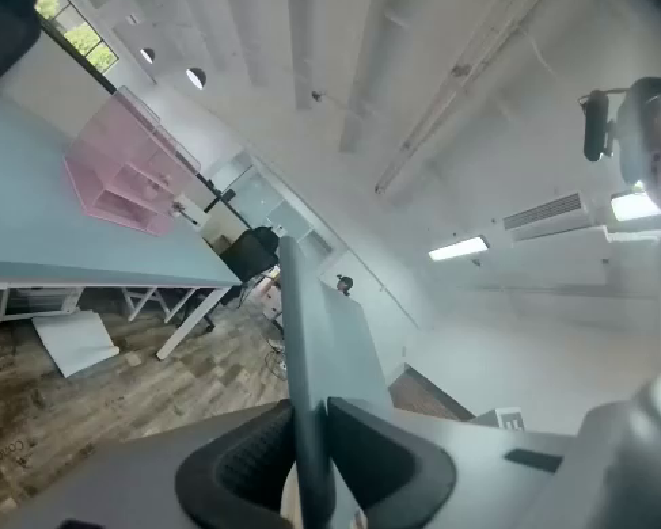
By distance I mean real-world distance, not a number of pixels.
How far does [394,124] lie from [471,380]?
4.121 metres

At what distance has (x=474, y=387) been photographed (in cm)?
248.3

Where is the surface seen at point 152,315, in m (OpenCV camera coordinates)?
(-1.338, 0.346, 1.186)

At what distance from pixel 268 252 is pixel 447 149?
8.890ft

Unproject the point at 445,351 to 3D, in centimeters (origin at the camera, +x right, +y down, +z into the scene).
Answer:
(218.0, 155.1, 337.5)

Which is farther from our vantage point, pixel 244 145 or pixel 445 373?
pixel 244 145

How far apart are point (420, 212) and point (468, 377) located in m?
2.973

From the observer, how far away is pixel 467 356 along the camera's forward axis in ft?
9.751

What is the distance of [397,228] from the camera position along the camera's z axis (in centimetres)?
427.4

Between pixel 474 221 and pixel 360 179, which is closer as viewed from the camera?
pixel 474 221

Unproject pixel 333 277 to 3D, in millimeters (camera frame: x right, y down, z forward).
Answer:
(61, 269, 4325)

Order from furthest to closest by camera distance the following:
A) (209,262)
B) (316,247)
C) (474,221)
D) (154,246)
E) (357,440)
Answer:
1. (316,247)
2. (474,221)
3. (209,262)
4. (154,246)
5. (357,440)

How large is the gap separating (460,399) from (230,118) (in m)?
7.005

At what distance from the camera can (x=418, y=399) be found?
3039mm

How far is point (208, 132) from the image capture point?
3919mm

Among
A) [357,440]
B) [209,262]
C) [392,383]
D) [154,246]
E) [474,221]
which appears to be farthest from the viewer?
[392,383]

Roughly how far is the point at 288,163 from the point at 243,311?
124.18 inches

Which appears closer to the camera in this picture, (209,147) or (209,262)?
(209,262)

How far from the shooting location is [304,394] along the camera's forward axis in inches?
3.65

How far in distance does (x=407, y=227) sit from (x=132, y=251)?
14.811ft

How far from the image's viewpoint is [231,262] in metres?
1.872

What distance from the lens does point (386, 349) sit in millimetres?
3966

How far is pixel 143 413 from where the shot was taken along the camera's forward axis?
1.911 ft
